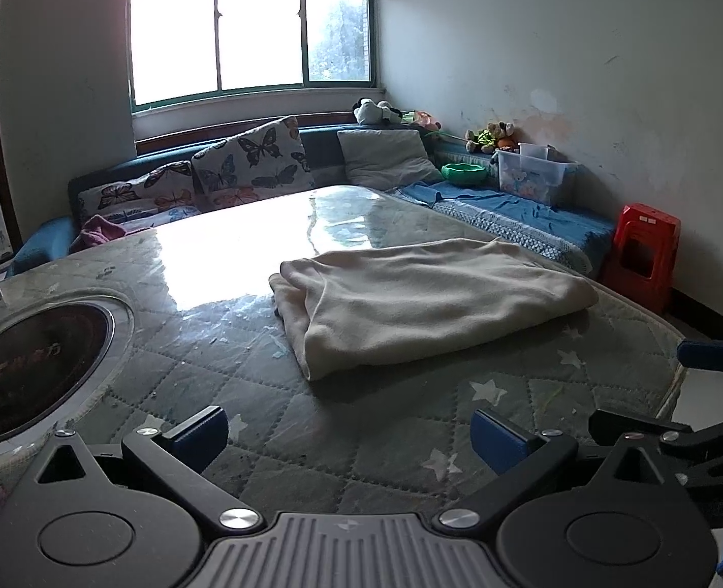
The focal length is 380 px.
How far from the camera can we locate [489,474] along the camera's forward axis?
0.182 meters

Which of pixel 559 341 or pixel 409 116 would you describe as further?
pixel 409 116

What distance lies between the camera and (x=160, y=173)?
1608 mm

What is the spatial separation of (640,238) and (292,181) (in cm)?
177.9

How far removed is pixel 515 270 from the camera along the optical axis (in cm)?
35.4

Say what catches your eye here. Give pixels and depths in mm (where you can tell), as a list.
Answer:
- round dark cooktop (23, 363)
- quilted table (256, 408): 230 mm
- cream garment (429, 297): 316 mm

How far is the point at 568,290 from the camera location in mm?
311

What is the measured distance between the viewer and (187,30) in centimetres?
204.9

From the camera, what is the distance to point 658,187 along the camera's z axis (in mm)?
1423

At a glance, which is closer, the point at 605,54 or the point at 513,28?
the point at 605,54

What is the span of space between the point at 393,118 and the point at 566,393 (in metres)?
2.502

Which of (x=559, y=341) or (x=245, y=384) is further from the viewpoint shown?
(x=559, y=341)

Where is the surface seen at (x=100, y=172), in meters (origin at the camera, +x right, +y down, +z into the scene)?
(-1.312, -0.646, 1.514)

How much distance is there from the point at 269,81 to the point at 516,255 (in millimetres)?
2864

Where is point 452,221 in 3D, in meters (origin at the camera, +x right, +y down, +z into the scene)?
(0.138, -0.110, 0.557)

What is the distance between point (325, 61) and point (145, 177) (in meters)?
1.948

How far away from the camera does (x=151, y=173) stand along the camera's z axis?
1609 mm

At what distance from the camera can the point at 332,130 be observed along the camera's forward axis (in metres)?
2.147
